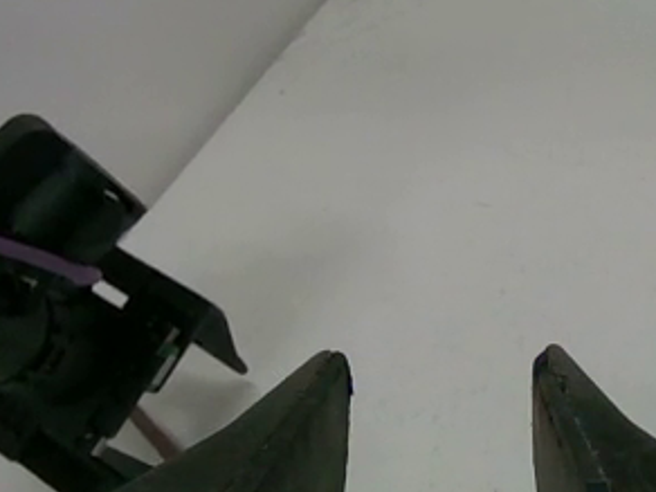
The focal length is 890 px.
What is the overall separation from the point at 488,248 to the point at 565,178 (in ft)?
0.211

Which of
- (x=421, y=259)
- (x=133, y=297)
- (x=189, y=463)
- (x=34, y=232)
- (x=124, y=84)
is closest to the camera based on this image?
(x=189, y=463)

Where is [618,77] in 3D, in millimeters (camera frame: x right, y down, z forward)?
(192, -112, 568)

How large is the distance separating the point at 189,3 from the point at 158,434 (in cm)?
44.8

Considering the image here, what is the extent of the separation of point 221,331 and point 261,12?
0.490 m

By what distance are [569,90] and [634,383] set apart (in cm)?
25.2

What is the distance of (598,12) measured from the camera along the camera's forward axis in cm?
63.4

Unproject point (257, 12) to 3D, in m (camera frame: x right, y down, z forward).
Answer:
(-0.069, -0.237, 0.924)

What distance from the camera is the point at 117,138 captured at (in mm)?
853

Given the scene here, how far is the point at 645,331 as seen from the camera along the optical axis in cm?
42.4

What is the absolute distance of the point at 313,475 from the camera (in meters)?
0.118

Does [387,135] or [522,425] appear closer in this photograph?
[522,425]

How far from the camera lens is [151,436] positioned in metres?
0.612

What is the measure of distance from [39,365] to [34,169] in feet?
0.332

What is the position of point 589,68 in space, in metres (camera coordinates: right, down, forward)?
(0.180, -0.123, 0.595)

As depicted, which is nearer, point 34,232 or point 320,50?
point 34,232

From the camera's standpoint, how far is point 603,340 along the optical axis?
43.6cm

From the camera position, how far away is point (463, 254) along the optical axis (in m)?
0.547

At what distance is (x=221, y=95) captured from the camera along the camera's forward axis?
0.910m

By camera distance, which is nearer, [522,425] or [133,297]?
[522,425]

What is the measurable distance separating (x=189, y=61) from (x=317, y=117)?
173mm

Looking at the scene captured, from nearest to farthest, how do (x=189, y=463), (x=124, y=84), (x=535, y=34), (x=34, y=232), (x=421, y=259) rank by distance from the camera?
(x=189, y=463), (x=34, y=232), (x=421, y=259), (x=535, y=34), (x=124, y=84)

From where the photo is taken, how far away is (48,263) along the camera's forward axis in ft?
1.393
